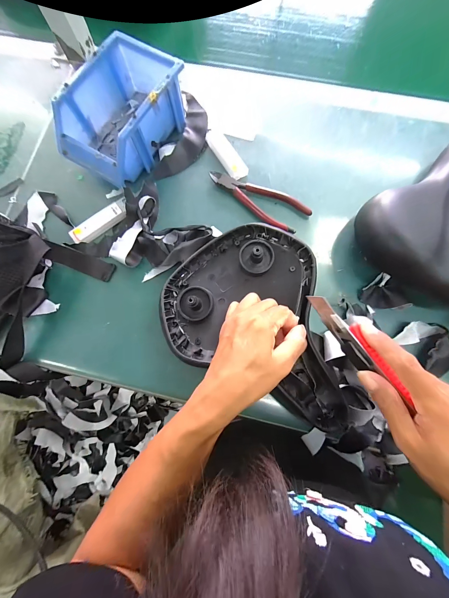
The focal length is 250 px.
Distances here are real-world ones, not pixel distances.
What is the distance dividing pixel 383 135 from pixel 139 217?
0.40 metres

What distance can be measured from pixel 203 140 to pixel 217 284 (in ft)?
0.81

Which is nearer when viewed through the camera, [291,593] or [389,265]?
[291,593]

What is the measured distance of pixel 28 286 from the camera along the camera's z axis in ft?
1.06

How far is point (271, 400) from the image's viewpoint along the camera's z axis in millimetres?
312

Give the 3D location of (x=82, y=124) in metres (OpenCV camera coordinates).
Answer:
(-0.210, -0.260, 0.365)

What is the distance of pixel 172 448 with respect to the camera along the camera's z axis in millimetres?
207

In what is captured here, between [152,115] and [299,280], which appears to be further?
[152,115]

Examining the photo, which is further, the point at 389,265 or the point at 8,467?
the point at 8,467

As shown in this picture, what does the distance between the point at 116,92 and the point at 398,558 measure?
60.2cm

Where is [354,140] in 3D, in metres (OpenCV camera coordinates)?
(0.204, -0.249, 0.386)

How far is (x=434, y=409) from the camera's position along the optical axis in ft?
0.57

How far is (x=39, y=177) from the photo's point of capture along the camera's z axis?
38.7cm

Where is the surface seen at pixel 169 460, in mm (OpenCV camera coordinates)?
(-46, 135, 205)

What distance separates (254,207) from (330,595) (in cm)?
37.0

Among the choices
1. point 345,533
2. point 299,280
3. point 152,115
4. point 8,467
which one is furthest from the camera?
point 8,467

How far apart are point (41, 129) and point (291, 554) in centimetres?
61.4

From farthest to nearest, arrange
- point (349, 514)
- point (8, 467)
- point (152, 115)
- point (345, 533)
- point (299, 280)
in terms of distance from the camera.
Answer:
point (8, 467)
point (152, 115)
point (299, 280)
point (349, 514)
point (345, 533)

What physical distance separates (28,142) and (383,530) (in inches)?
25.22

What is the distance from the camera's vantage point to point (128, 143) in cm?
32.1

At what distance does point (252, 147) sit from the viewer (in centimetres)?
39.0

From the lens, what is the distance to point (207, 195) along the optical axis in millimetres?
373

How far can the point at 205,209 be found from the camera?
367 mm
